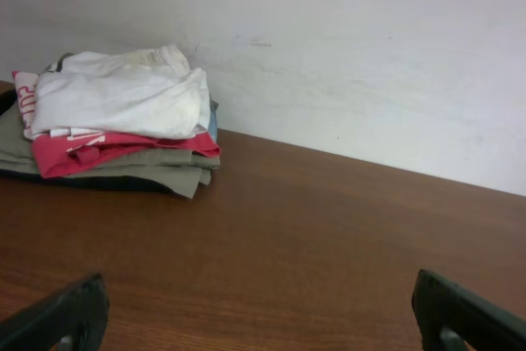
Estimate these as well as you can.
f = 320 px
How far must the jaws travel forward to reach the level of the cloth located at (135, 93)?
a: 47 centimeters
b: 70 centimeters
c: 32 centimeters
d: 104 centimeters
c

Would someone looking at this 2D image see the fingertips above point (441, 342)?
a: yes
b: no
a

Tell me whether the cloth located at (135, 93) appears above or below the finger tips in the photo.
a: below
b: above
b

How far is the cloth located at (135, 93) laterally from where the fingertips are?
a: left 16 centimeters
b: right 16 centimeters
a

